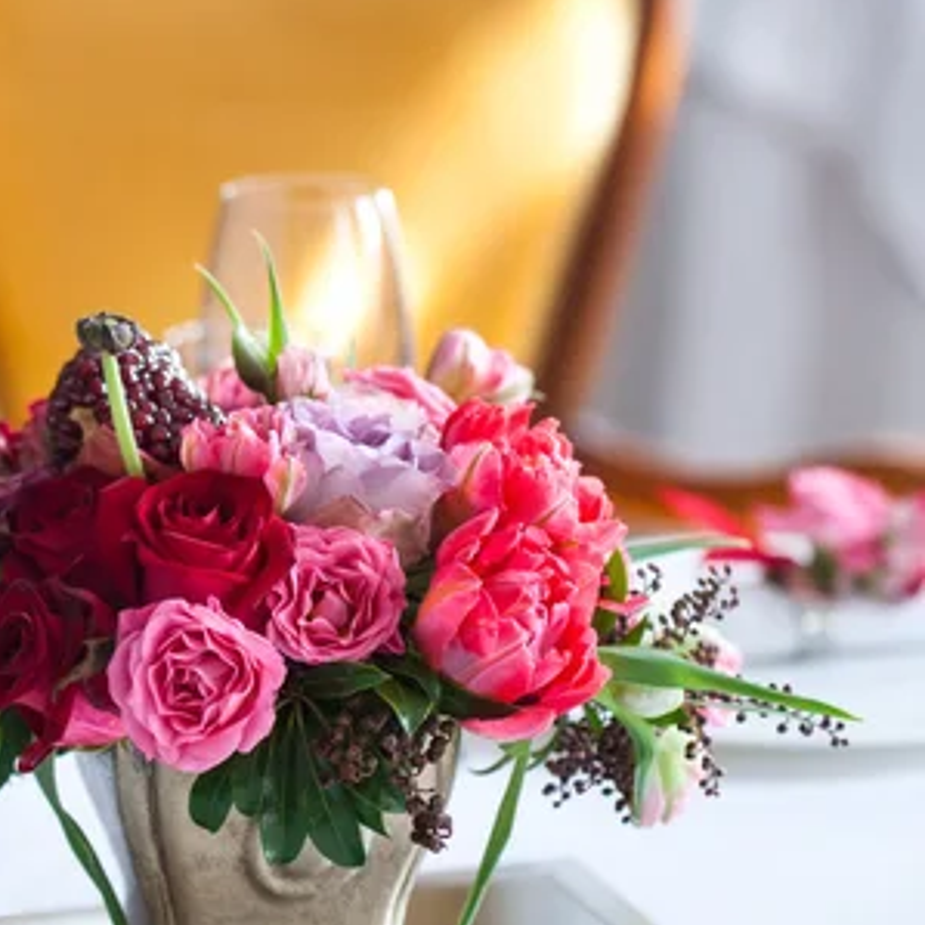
Give me the range from the camera to the pink rose at x=511, y=623. I need it in meters. No need to be exact. Leave out the unit.
1.4
How far into the scene is the ornate metal vase at x=249, y=911, counting from the camera? I need it in meters. No need to be exact. Leave out the unit.
1.5
How much depth separates the spot at pixel x=122, y=648 from the wooden chair at x=224, y=26? I need it in meters. No need to be exact. Leave out the unit.
1.5
What is the depth value of the green stem at x=484, y=867? I need it in meters. No need to be exact. Leave out the unit.
1.5
Which sits further from the lens, the spot at pixel x=295, y=518 or the spot at pixel x=502, y=41?
spot at pixel x=502, y=41
